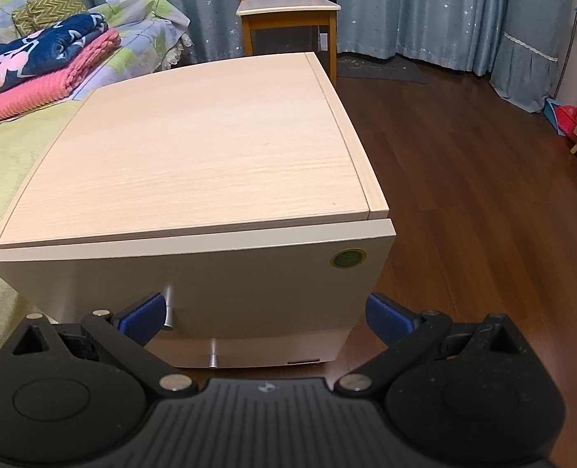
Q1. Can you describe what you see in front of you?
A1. I see a low cabinet with a pale top and grey front beside a bed with folded bedding, with curtains and a wooden stool or chair behind it on a dark brown floor.

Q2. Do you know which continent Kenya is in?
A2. Kenya is in Africa.

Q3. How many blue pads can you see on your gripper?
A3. Two blue pads.

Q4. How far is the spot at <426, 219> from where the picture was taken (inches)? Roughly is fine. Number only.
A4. 32

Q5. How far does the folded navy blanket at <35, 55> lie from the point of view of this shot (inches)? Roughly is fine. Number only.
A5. 19

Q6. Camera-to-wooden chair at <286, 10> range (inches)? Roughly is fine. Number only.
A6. 36

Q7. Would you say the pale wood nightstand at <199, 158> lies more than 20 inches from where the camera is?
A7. nope

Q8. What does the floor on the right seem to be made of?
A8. It looks like dark brown wood or a wood-look laminate.

